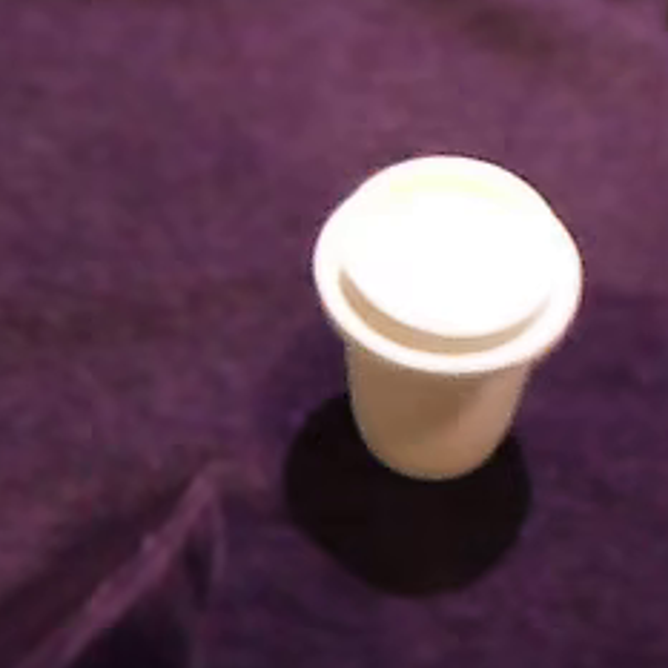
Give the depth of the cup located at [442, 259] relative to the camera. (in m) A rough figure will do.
I'd say 0.17 m.
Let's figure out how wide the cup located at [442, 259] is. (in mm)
Approximately 34 mm.
